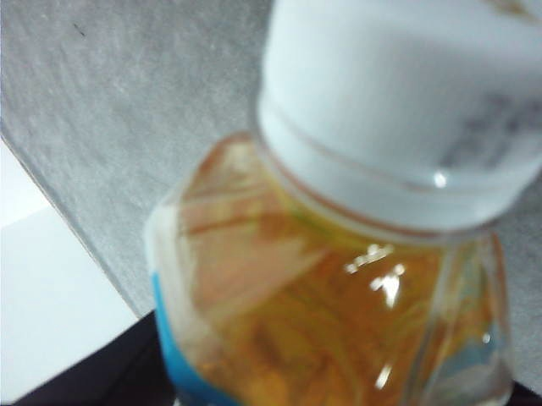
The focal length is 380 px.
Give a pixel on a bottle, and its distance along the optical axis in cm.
(339, 287), 17.2 cm
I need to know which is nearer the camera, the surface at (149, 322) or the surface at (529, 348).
surface at (149, 322)
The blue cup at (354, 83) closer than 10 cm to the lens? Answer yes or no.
Not visible
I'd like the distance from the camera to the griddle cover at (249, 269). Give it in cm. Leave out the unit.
No griddle cover visible
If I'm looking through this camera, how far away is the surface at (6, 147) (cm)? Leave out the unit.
61.3
